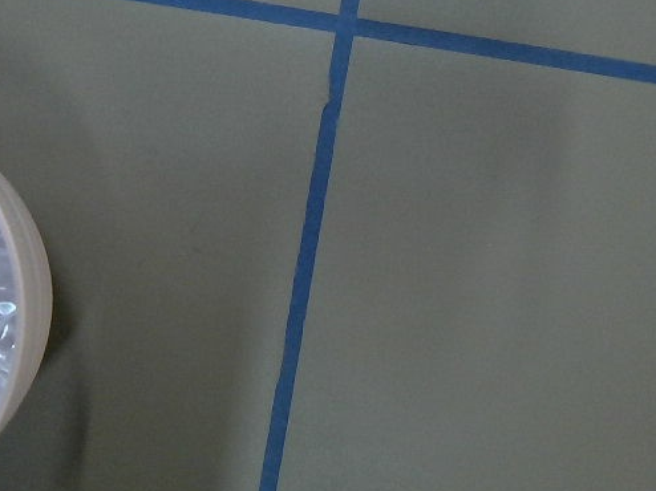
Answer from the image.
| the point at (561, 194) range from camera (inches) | 13.5 |
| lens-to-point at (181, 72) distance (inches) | 13.6 |
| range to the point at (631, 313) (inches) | 13.6 |
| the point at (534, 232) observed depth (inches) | 13.6 |
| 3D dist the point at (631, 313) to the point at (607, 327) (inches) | 0.6 |
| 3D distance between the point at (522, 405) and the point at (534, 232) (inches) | 3.9 |
